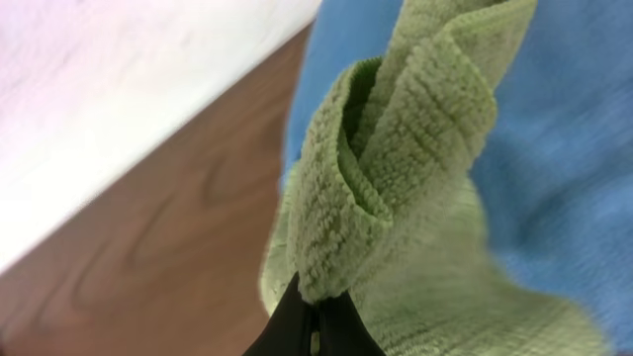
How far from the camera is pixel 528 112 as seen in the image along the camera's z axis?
0.213 metres

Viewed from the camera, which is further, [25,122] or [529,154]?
[25,122]

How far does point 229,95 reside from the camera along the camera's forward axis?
332mm

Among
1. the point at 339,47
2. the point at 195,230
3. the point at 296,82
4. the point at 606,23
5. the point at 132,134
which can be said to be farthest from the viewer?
the point at 132,134

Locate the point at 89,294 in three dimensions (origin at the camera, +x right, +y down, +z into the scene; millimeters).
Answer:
(-272, 143, 386)

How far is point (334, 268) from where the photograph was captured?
0.225 feet

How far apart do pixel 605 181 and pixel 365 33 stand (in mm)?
196

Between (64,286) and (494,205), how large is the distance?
0.498 meters

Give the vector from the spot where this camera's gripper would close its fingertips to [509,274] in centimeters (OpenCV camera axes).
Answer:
(12.3, 2.7, 10.5)

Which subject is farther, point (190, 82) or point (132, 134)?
point (132, 134)

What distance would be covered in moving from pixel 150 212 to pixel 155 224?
0.017 metres

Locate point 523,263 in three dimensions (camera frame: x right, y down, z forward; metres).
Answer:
(0.132, 0.055, 0.200)

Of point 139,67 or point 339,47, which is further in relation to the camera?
point 139,67

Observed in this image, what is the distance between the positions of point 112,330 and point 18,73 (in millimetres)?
278

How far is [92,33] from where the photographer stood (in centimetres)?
26.7

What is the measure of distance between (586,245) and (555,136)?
69 mm

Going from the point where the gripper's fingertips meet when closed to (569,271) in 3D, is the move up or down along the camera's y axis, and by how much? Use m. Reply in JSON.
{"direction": "down", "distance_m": 0.022}

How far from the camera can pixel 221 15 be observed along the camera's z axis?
294 millimetres

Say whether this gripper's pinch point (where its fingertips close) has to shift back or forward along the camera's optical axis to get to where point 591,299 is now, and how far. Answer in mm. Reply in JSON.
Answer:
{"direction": "forward", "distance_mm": 90}

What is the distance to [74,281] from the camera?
40.2 centimetres

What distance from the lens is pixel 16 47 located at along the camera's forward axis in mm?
256

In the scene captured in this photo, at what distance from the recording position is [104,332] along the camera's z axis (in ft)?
1.198

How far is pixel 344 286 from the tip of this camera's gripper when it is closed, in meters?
0.027

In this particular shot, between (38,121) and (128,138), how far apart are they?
0.263ft

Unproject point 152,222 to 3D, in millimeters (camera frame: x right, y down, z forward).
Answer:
(-179, 50, 356)

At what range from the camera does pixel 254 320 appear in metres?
0.283

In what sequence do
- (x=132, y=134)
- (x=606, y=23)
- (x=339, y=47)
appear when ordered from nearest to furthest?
(x=606, y=23)
(x=339, y=47)
(x=132, y=134)
